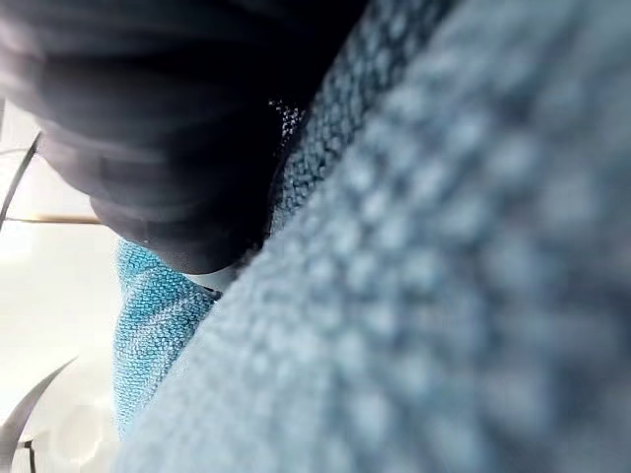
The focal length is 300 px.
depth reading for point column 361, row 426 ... 1.2 inches
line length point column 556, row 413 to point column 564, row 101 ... 1.1 inches
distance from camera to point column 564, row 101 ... 1.0 inches
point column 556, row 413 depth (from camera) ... 1.0 inches
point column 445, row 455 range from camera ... 1.0 inches
